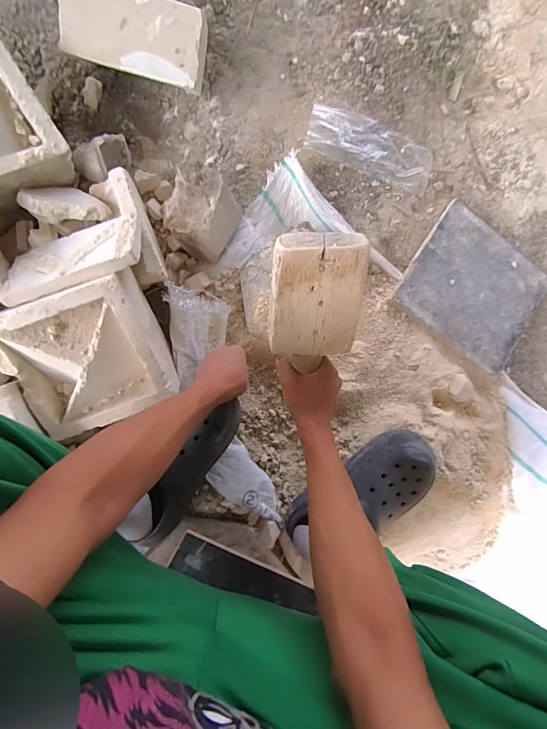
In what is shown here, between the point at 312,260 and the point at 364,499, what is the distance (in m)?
0.370

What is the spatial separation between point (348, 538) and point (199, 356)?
36.4cm

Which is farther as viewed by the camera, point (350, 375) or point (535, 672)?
point (350, 375)

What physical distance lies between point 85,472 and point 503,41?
3.276ft

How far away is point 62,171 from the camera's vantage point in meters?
0.548

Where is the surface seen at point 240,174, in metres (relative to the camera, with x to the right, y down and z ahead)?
(-0.058, -0.335, 0.662)

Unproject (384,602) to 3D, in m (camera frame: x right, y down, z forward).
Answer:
(0.100, 0.214, 0.336)

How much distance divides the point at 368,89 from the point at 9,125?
1.899ft

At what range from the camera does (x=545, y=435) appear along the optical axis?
70.5 cm

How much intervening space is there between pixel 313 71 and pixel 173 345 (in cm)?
55.0

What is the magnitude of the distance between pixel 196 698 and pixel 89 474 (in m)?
0.175

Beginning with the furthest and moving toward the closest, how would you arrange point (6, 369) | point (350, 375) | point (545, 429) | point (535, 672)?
1. point (545, 429)
2. point (350, 375)
3. point (6, 369)
4. point (535, 672)

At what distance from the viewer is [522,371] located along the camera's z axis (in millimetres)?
722

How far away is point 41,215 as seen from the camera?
53.6 cm

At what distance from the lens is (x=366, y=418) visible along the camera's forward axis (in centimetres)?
64.2

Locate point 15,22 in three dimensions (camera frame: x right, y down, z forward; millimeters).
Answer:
(-418, -555, 609)

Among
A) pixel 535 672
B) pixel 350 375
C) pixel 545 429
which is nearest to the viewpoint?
pixel 535 672

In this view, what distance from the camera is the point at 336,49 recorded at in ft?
2.200

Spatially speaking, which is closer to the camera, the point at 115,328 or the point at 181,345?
the point at 115,328

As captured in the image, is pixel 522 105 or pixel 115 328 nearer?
pixel 115 328

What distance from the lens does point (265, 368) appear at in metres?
0.645

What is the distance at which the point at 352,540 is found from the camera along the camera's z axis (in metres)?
0.376

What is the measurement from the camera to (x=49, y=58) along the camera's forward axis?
620 mm
